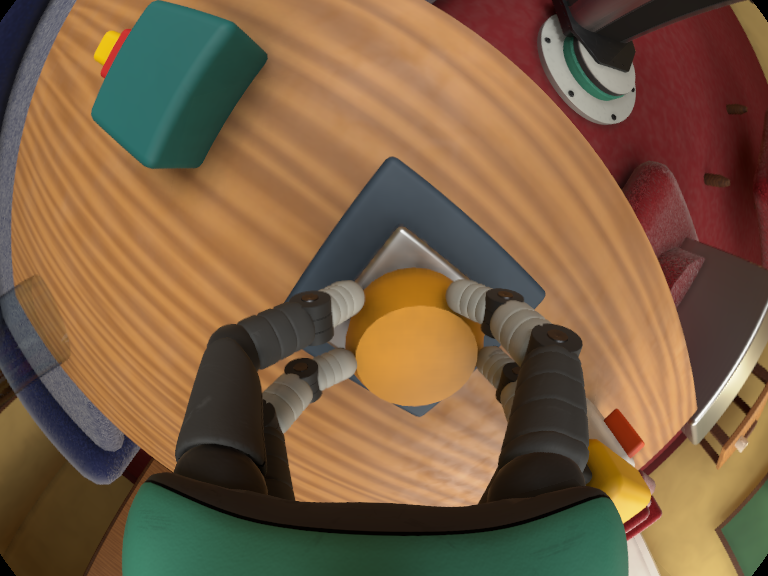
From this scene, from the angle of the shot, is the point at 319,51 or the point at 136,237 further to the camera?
the point at 136,237

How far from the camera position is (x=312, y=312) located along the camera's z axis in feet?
0.318

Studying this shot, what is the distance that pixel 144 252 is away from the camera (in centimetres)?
17.8

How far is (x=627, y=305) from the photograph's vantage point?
187 millimetres

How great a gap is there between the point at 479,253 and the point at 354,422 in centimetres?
17.7

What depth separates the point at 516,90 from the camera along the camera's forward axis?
5.36 inches

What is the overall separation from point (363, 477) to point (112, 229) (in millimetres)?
363

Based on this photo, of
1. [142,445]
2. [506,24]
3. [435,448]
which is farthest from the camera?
[506,24]

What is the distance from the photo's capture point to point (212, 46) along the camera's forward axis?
0.284 feet

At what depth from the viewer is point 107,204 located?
16.1cm

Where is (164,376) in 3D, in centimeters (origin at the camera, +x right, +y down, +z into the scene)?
(-23.3, 9.4, 22.5)

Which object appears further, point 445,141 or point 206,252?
point 206,252

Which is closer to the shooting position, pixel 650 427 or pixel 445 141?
pixel 445 141

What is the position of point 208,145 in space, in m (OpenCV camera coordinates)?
(-0.119, -0.096, 0.148)

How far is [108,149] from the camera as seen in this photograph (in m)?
0.143

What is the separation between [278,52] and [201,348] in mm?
240

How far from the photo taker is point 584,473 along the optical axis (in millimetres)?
99

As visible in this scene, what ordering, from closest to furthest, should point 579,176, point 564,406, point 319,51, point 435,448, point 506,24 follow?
point 564,406
point 319,51
point 579,176
point 435,448
point 506,24

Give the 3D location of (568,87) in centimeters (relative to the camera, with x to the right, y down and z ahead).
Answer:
(63.5, -69.0, 64.6)

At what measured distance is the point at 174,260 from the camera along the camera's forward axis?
0.592 feet

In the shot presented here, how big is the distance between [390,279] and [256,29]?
0.648 ft

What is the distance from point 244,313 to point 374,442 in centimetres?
16.7

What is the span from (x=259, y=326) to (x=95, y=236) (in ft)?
0.891
